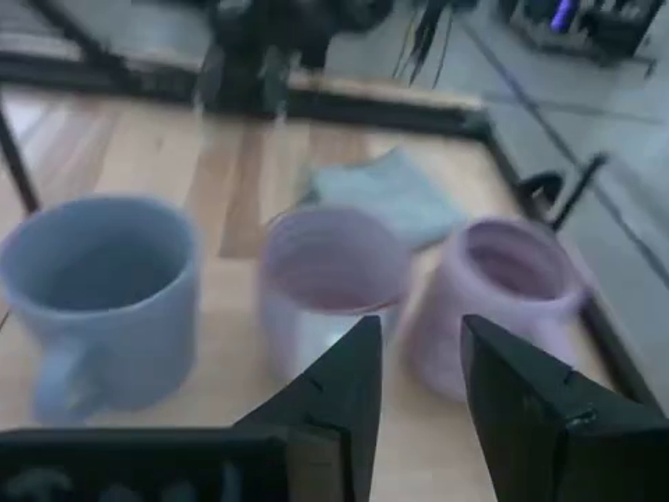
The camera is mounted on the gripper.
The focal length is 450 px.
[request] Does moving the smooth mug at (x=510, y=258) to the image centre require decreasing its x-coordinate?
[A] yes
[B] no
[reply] [A]
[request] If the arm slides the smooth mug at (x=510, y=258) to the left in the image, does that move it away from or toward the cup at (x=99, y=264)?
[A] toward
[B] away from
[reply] [A]
